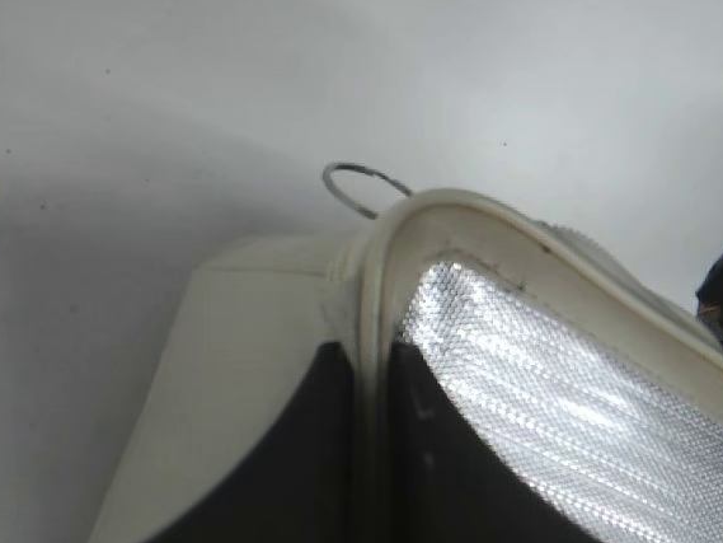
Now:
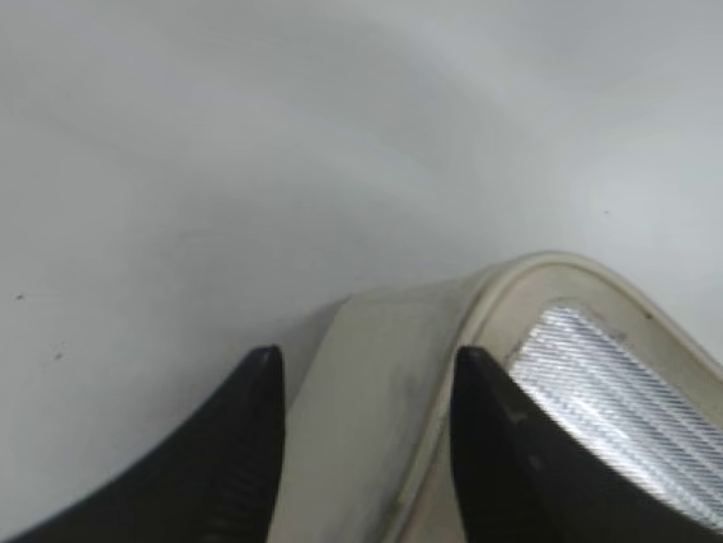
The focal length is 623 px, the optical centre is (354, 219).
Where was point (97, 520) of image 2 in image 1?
on the gripper
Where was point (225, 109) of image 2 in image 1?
[54, 60]
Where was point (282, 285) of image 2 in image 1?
[158, 271]
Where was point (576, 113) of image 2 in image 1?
[473, 36]
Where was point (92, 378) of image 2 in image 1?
out of view
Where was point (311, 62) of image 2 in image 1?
out of view
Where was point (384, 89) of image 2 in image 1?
[254, 22]
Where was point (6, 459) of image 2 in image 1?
out of view
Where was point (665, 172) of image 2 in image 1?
[570, 93]
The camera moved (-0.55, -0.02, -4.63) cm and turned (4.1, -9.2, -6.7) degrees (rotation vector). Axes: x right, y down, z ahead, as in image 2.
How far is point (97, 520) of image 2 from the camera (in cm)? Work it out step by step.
Match in image 1: it moves with the camera, so can't triangulate
Estimated depth ≈ 6.6 cm
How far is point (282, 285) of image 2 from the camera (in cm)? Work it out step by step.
Match in image 1: (158, 271)
Lens distortion: small
Corrected for the turn = (158, 271) rotated by (-4.1, 9.2, 6.7) degrees = (255, 297)
Shift in x = 255 - 282 = -27 px
Pixels from centre = 255 - 354 = -99 px
Depth = (focal length × move right - pixels from centre × move ahead) / shift = (623 × (-0.55) - (-99) × (-4.63)) / (-27) = (-342.65 - 458.37) / (-27) = -801.02 / (-27) = 29.7 cm
